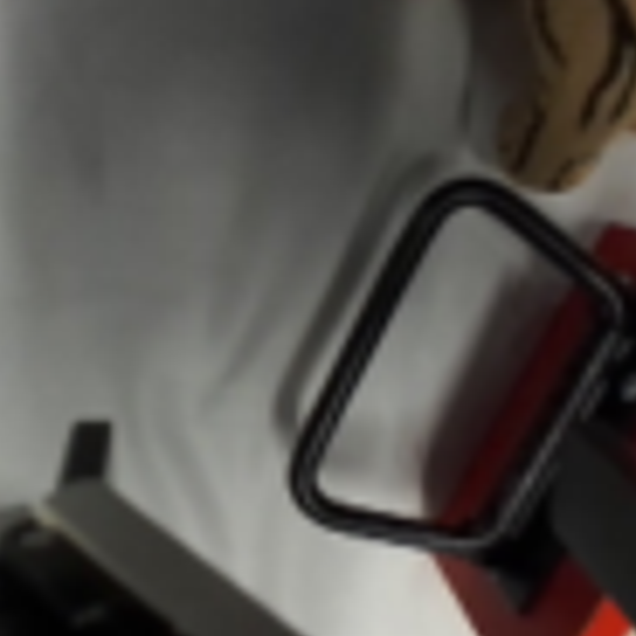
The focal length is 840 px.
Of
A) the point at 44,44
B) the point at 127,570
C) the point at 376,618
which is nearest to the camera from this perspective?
the point at 127,570

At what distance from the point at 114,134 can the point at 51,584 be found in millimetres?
162

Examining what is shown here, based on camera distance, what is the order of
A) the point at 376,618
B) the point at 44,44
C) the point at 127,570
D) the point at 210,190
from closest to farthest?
1. the point at 127,570
2. the point at 44,44
3. the point at 210,190
4. the point at 376,618

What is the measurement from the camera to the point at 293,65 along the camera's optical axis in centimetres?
23.8

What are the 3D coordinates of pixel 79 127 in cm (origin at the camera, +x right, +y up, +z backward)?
(-6.7, 5.4, -22.7)

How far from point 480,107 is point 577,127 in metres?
0.03

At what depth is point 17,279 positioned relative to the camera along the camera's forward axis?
0.23 m

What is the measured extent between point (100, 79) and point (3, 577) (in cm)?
16.2

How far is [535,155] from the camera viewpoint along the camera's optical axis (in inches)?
9.59

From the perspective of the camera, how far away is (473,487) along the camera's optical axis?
0.28 meters

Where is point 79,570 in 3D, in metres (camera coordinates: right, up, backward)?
(-0.028, -0.030, -0.095)

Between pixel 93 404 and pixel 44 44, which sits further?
pixel 93 404

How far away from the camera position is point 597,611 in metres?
0.20

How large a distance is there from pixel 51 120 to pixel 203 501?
12.7 centimetres

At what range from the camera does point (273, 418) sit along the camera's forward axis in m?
0.26

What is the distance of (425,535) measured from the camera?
240 mm

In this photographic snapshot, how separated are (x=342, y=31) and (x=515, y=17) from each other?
50 millimetres

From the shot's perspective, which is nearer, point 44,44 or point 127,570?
point 127,570

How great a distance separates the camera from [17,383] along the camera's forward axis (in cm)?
24.0

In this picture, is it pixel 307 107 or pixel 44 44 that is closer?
pixel 44 44

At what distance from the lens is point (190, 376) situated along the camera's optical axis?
0.831 ft

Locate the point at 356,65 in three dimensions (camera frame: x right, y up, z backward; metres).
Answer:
(0.010, 0.071, -0.243)

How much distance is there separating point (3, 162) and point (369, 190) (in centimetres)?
10.6
